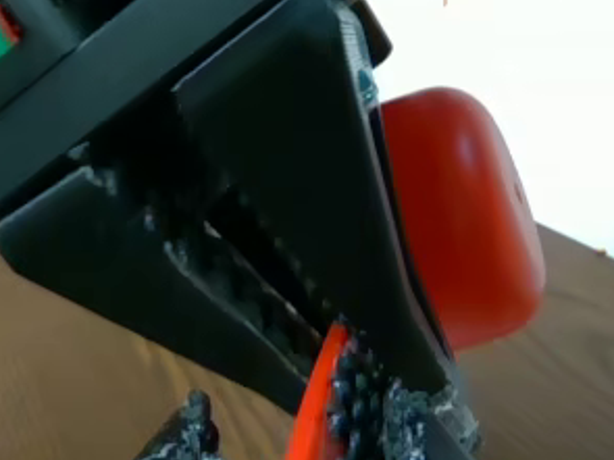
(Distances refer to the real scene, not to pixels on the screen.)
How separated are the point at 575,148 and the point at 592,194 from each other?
0.038 m

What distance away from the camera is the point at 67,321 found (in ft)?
1.628

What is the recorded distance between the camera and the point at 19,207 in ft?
0.278

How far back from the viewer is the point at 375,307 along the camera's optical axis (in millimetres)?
94

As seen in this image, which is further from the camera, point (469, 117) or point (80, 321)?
point (80, 321)

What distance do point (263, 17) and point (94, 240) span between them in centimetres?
3.4

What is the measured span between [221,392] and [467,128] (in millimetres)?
340

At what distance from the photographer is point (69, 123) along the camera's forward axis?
3.13 inches

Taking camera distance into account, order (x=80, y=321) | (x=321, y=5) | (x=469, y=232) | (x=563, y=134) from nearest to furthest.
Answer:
(x=321, y=5), (x=469, y=232), (x=80, y=321), (x=563, y=134)

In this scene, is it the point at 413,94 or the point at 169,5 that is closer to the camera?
the point at 169,5

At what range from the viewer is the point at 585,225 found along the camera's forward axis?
1.798 feet

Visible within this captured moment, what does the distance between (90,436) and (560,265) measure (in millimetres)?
367

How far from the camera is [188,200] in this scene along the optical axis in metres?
0.094

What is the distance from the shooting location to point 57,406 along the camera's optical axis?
0.417m

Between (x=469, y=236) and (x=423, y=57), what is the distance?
1.795 feet

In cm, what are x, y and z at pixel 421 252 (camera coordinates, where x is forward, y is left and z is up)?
(11.5, -1.9, -0.4)

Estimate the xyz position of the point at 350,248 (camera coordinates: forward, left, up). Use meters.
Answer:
(0.089, -0.006, -0.002)

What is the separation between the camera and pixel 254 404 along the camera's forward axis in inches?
16.19

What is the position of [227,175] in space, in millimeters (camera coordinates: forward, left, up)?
(82, 10, 7)

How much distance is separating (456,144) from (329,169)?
3.8 centimetres

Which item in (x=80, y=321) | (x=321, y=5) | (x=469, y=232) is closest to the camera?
(x=321, y=5)

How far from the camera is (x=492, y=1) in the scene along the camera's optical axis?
0.552 m

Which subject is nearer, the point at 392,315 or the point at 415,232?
the point at 392,315
